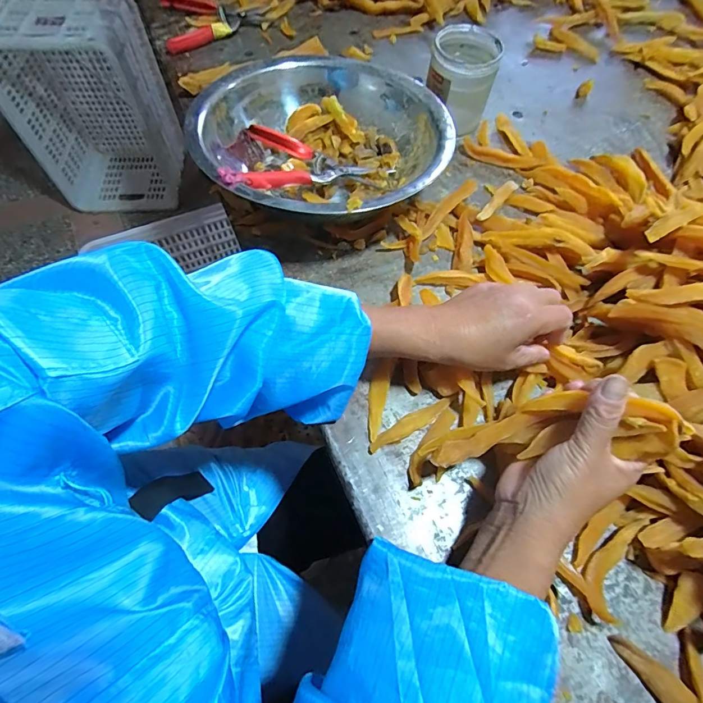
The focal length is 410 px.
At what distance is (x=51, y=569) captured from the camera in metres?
0.193

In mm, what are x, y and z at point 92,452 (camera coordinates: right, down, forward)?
(-160, 63, 254)

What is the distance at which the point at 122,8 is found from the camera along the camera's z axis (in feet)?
3.667

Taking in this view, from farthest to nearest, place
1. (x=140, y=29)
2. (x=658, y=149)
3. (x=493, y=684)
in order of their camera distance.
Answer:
(x=140, y=29), (x=658, y=149), (x=493, y=684)

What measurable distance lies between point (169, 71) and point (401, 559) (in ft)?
2.266

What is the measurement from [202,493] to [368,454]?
23.7cm

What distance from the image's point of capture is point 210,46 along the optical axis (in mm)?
612

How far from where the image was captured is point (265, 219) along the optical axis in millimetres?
461

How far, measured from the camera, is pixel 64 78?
4.279 ft

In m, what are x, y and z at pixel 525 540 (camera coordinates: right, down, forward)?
(0.112, 0.121, 0.264)

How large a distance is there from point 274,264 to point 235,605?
0.297 meters

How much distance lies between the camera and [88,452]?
0.250 meters

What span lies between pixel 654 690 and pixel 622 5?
3.182 feet

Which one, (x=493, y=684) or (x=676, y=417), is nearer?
(x=493, y=684)

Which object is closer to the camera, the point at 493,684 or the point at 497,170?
the point at 493,684

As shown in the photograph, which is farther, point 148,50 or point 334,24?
point 148,50

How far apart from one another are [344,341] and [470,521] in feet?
0.584

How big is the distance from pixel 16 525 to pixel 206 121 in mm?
421

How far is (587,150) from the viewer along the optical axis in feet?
1.831

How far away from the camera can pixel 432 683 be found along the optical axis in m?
0.235

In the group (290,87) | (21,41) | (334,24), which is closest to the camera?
(290,87)

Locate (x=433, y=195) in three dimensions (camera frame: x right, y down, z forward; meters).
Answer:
(0.101, -0.193, 0.507)

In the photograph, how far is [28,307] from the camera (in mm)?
208
